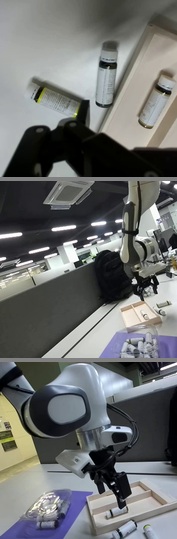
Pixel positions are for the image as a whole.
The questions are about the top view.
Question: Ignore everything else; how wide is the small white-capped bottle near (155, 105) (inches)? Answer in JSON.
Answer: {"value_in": 1.0}

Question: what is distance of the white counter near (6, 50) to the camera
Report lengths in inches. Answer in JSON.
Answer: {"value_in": 9.6}

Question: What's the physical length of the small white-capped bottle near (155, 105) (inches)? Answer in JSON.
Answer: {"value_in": 3.1}

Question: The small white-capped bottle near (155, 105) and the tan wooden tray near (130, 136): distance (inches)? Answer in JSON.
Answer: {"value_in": 3.0}

